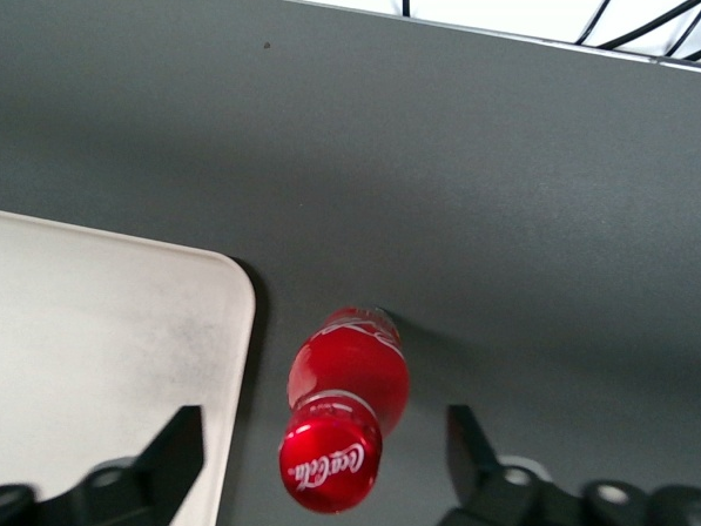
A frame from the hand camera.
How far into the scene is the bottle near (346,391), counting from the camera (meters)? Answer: Approx. 0.127 meters.
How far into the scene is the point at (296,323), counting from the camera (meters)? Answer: Approx. 0.291 meters.
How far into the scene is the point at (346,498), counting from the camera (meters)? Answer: Approx. 0.118 meters.
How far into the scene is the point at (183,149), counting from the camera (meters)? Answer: Approx. 0.297 meters.
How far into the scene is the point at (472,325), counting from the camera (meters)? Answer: Approx. 0.285 meters.
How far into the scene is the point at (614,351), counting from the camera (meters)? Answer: Approx. 0.280 meters.
